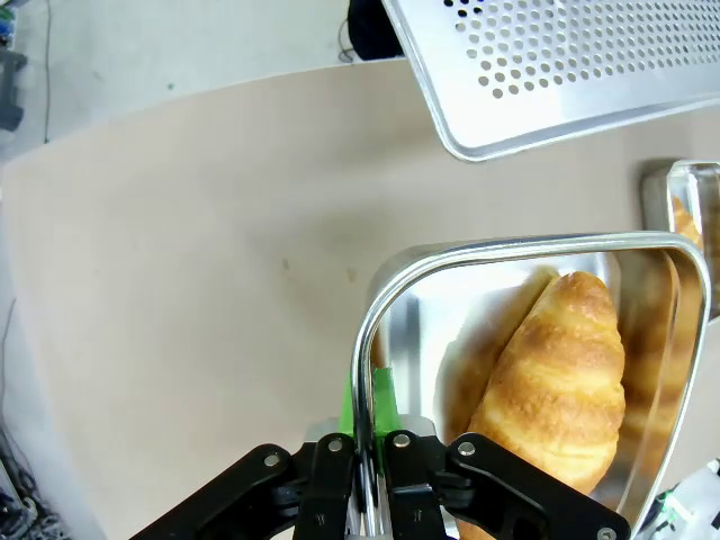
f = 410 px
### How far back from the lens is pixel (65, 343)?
I'd say 35 centimetres.

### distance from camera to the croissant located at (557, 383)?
12 centimetres.

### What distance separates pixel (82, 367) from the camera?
It's about 35 centimetres away.

